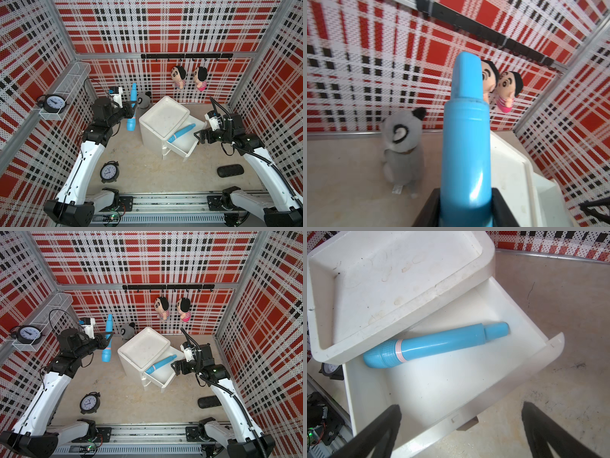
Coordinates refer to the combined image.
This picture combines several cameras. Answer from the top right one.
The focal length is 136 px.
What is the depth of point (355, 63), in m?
0.389
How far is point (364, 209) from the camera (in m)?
0.375
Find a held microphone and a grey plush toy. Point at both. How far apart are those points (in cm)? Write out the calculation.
Held microphone: at (466, 158), depth ≈ 7.5 cm
Grey plush toy: at (403, 150), depth ≈ 38.2 cm
Gap across the image ≈ 18.5 cm
Depth gap = 38.2 - 7.5 = 30.7 cm
Total distance = √(gap across the image² + depth gap²) = √(18.5² + 30.7²) = 35.8 cm
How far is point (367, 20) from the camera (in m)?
0.332
